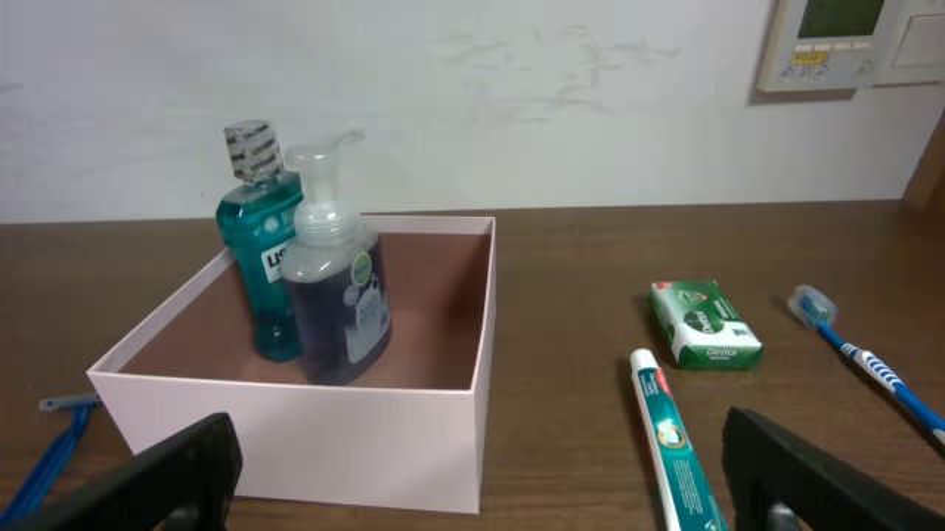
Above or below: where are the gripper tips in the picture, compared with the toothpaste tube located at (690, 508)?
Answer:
Above
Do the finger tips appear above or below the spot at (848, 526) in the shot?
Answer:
Above
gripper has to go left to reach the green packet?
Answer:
No
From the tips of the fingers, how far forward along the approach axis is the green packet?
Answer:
22.5 cm
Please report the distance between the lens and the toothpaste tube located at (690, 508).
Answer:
24.2 cm
